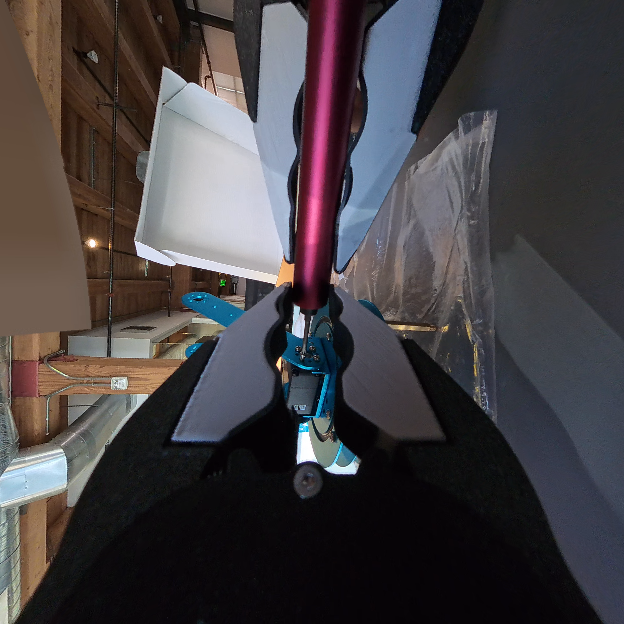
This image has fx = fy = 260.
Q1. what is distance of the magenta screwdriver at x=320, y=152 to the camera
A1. 10.4 centimeters

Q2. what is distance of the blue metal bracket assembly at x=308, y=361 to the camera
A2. 16.6 centimeters

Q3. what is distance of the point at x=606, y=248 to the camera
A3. 9.9 centimeters

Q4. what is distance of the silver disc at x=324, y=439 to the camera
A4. 17.6 centimeters

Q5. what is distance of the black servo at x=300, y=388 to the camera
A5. 17.4 centimeters

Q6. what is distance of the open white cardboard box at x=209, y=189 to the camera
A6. 57.0 centimeters

